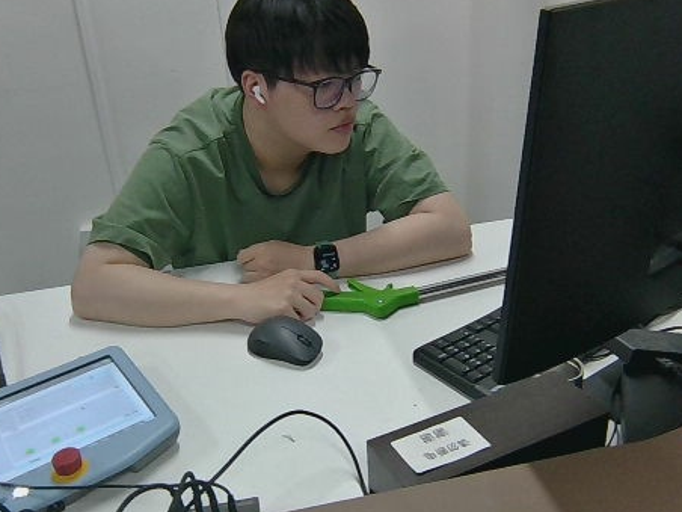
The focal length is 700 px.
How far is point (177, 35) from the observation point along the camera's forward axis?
2164 millimetres

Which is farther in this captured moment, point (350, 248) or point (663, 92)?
point (350, 248)

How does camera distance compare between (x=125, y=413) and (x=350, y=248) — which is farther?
(x=350, y=248)

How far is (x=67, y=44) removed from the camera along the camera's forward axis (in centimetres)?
209.8

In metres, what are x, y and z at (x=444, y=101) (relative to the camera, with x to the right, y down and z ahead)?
(0.357, -0.533, 2.450)

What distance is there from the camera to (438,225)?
3.626 ft

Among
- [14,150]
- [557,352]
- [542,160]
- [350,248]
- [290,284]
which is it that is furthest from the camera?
[14,150]

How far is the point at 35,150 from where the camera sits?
2.193 m

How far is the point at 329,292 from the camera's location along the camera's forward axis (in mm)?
1018

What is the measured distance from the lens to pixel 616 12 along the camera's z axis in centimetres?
50.1

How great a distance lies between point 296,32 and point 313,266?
0.339 metres

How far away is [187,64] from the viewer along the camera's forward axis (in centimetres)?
220.6

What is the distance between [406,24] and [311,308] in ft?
5.260

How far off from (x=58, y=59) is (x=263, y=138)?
1321 millimetres

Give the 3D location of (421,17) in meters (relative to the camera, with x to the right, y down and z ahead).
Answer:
(0.263, -0.780, 2.319)

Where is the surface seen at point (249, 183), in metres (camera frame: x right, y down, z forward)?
(-0.149, -0.118, 1.137)

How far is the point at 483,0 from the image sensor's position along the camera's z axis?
2.293 meters

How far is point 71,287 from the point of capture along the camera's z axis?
1027 millimetres

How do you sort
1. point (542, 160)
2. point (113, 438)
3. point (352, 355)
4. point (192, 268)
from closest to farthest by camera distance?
1. point (542, 160)
2. point (113, 438)
3. point (352, 355)
4. point (192, 268)

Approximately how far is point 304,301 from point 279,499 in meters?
0.331

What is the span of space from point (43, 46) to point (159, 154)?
1274mm

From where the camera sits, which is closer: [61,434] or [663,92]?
[663,92]

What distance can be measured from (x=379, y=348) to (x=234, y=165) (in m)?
0.401
